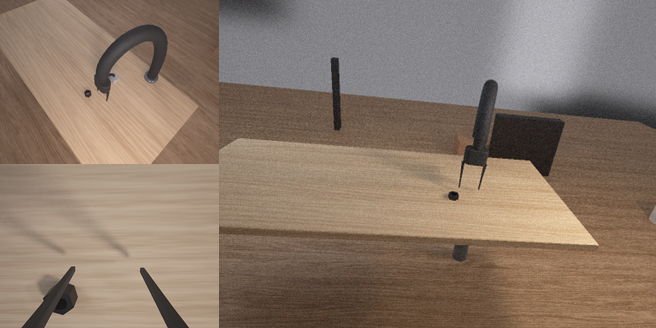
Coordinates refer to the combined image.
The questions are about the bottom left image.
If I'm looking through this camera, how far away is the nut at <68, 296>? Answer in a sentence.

The nut at <68, 296> has a depth from the camera of 14.7 centimeters.

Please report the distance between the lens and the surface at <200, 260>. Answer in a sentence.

The depth of the surface at <200, 260> is 14.9 centimeters.

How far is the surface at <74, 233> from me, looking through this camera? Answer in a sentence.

From the look of it, the surface at <74, 233> is 14.2 centimeters from the camera.

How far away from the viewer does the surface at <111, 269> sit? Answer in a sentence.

From the viewpoint of this photo, the surface at <111, 269> is 15.6 centimeters away.

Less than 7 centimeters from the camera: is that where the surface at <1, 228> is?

no

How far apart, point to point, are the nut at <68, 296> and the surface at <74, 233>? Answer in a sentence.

In the real scene, the nut at <68, 296> and the surface at <74, 233> are separated by 8.7 centimeters, point to point.

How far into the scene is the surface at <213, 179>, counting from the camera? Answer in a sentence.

The depth of the surface at <213, 179> is 12.0 centimeters.

